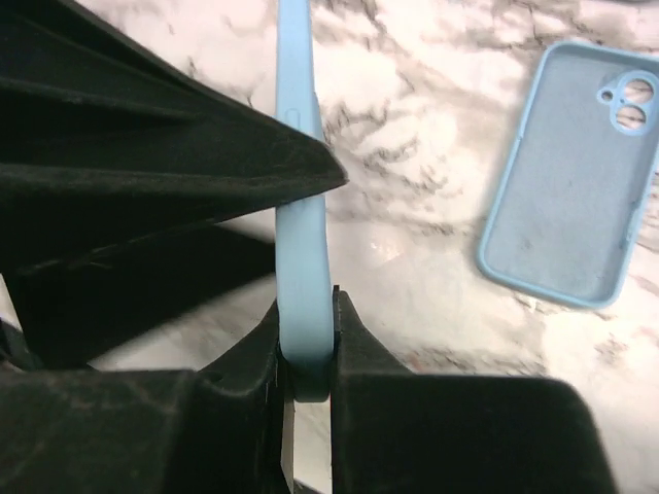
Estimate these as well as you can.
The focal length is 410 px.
Input: Looking at this photo, is pixel x=600, y=271 or pixel x=183, y=290 farther from where the picture was taken?
a. pixel x=600, y=271
b. pixel x=183, y=290
Output: a
Input: So how much further back is pixel x=204, y=23 than pixel x=638, y=170, then?
a. 21 mm
b. 35 mm
c. 58 mm
d. 13 mm
Output: c
Input: What's the camera's distance to pixel x=501, y=204?
a. 486 mm
b. 990 mm
c. 239 mm
d. 117 mm
Output: c
Input: Next, the distance between pixel x=477, y=327 and pixel x=638, y=170.
a. 205 mm
b. 131 mm
Output: b
Input: What's the z-distance of pixel x=469, y=82 from the camera?
a. 254 mm
b. 167 mm
c. 387 mm
d. 590 mm
Output: a
